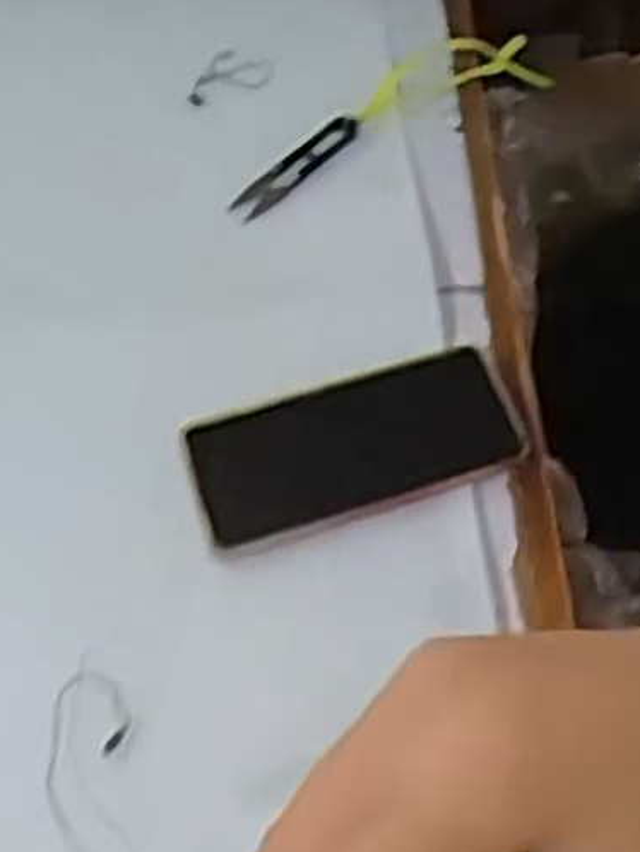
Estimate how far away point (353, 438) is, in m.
0.623
